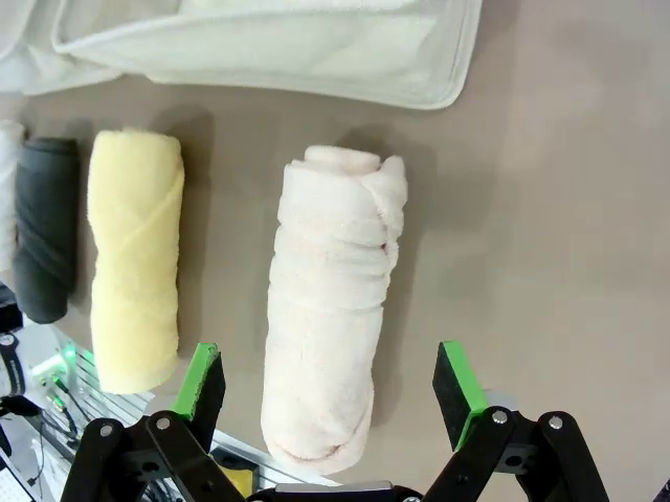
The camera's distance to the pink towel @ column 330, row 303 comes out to 20.5 centimeters.
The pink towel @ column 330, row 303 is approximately 6.8 centimeters in width.
